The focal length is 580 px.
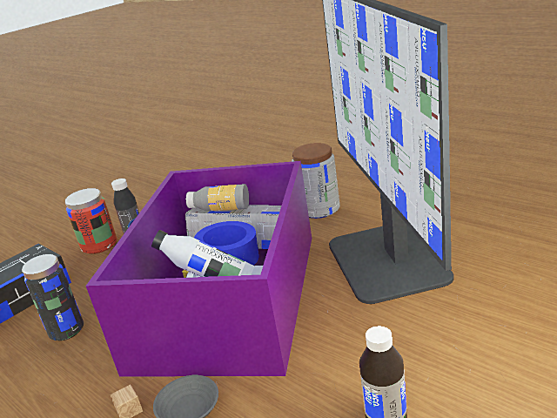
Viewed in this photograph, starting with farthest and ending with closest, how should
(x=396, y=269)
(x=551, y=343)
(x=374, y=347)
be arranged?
(x=396, y=269), (x=551, y=343), (x=374, y=347)

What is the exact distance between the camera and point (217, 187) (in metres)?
1.071

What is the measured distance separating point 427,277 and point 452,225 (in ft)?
0.629

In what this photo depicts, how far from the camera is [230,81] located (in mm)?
2357

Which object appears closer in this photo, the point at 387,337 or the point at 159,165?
the point at 387,337

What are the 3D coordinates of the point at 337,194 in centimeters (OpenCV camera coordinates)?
(12.5, -3.0, 123.0)

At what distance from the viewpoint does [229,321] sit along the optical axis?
2.633ft

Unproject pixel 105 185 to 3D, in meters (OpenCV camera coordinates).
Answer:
(-0.469, -0.063, 1.574)

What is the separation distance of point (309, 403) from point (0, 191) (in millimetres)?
1252

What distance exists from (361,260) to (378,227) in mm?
119

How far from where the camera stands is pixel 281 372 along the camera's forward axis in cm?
83.3

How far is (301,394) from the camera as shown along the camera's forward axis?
800 mm

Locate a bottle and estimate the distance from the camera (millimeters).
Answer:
(382, 376), 673 millimeters

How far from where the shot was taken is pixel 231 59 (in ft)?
8.881

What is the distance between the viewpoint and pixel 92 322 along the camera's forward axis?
3.358ft

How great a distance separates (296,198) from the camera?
3.330ft

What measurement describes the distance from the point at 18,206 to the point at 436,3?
8.254 feet

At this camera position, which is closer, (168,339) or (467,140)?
(168,339)
